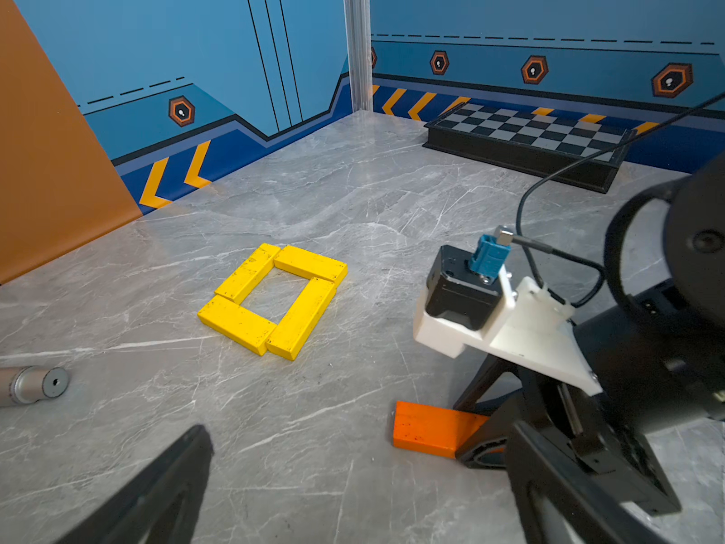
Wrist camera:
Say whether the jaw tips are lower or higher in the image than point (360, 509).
In the image, the jaw tips appear higher than point (360, 509).
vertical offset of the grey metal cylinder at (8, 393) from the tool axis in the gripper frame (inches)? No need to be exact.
Shift 5 in down.
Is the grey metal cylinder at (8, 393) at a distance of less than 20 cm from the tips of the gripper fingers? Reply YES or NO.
NO
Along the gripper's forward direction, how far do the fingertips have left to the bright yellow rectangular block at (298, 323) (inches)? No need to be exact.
About 7 in, forward only.
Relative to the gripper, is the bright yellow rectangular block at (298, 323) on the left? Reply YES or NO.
YES
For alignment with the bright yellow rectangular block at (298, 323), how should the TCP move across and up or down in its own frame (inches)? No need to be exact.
Shift 2 in left and 4 in down.
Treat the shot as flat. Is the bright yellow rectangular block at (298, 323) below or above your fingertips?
The bright yellow rectangular block at (298, 323) appears above the fingertips in the shot.
